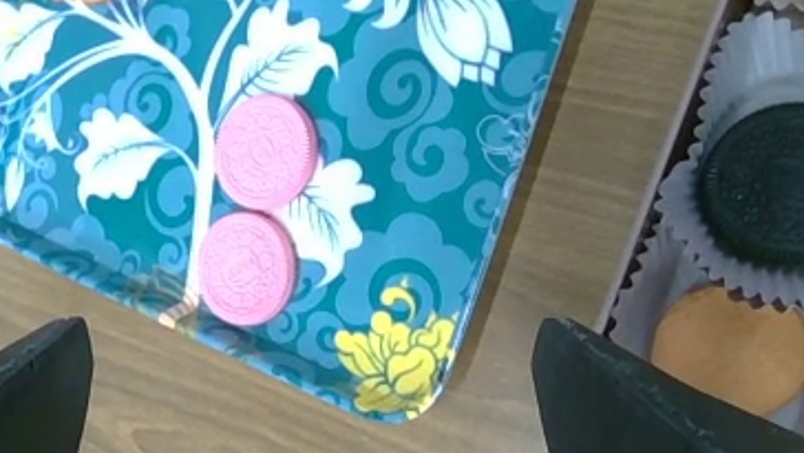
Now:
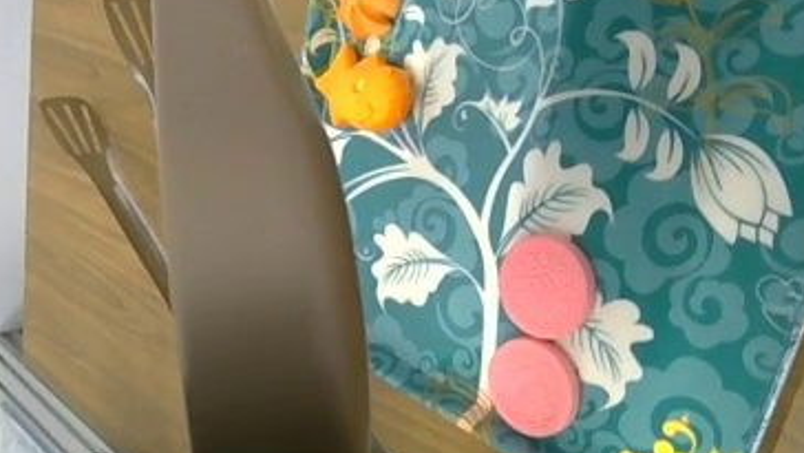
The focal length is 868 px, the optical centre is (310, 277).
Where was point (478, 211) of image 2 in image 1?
[197, 81]
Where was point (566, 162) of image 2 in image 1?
[293, 18]
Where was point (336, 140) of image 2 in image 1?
[49, 22]
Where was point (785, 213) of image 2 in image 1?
[505, 49]
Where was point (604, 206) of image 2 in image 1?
[329, 61]
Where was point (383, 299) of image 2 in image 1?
[85, 197]
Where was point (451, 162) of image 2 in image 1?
[172, 32]
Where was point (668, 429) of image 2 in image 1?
[386, 298]
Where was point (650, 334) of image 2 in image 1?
[371, 194]
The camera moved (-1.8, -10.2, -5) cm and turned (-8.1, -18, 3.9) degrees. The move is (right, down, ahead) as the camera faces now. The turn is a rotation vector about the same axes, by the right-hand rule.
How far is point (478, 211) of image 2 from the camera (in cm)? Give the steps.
Same point in image 1: (197, 81)
Lens distortion: small
Without the rotation = (197, 81) rotated by (8.1, 18, -3.9) degrees = (455, -57)
Disparity in y = -57 - 211 = -268 px
Pixels from centre = -57 - 277 = -334 px
Depth = (focal length × move down - pixels from centre × move ahead) / disparity = (868 × (-10.2) - (-334) × (-5)) / (-268) = (-8853.6 - 1670) / (-268) = -10523.6 / (-268) = 39.3 cm
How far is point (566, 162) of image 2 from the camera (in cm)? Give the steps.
Same point in image 1: (293, 18)
Lens distortion: small
Without the rotation = (293, 18) rotated by (8.1, 18, -3.9) degrees = (556, -146)
Disparity in y = -146 - 162 = -308 px
Pixels from centre = -146 - 277 = -423 px
Depth = (focal length × move down - pixels from centre × move ahead) / disparity = (868 × (-10.2) - (-423) × (-5)) / (-308) = (-8853.6 - 2115) / (-308) = -10968.6 / (-308) = 35.6 cm
